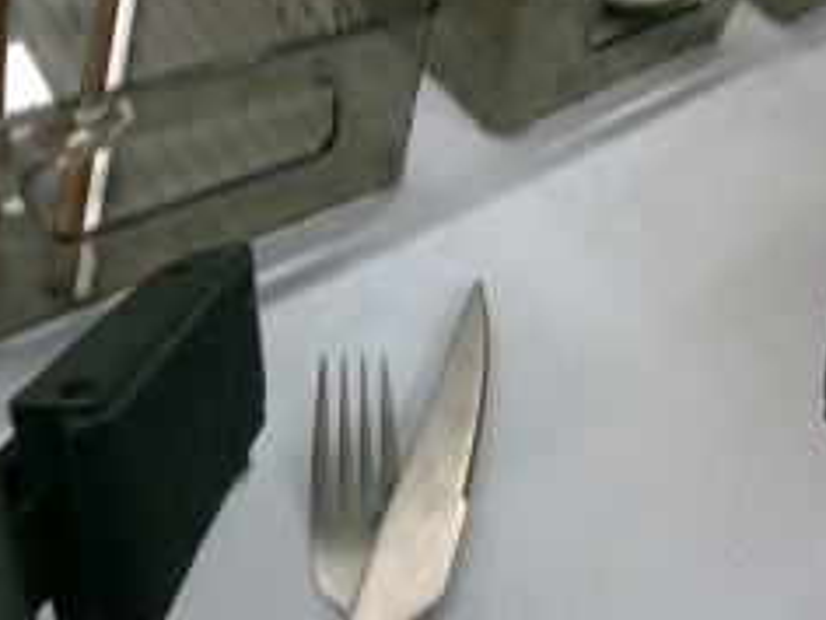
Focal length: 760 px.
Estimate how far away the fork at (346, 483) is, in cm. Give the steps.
Actual size ≈ 2.1 cm
Edge pixels: (313, 483), (390, 483)
Size in the image = 390 - 313 = 77 px
Distance = focal length * actual size / size in the image = 760 * 2.1 / 77 = 20.7 cm
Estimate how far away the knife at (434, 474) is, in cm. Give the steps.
Actual size ≈ 1.7 cm
Edge pixels: (407, 465), (467, 485)
Size in the image = sqrt((467 - 407)^2 + (485 - 465)^2) = 63 px
Distance = focal length * actual size / size in the image = 760 * 1.7 / 63 = 20.5 cm
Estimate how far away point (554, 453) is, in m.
0.222
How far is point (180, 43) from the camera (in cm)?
29.6
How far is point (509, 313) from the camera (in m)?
0.250
